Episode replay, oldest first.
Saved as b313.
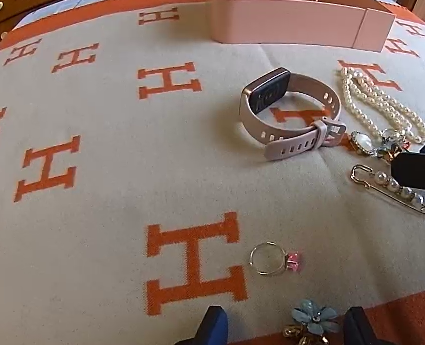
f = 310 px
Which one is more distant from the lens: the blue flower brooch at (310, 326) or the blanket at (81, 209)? The blanket
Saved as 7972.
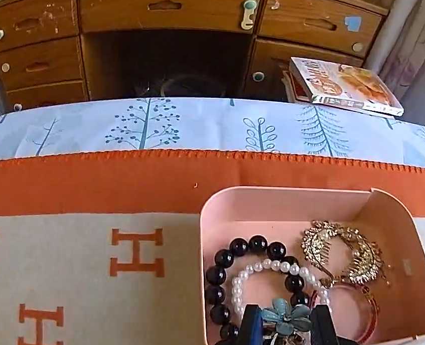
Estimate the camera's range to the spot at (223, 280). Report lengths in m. ~0.218 m
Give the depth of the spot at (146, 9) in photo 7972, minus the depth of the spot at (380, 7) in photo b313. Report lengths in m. 0.478 m
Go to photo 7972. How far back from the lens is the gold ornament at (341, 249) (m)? ~0.248 m
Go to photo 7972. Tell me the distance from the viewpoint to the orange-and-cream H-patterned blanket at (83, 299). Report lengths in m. ~0.214 m
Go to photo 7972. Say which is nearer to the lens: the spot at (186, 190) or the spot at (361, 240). The spot at (361, 240)
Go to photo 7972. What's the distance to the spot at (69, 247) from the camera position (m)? ~0.242 m
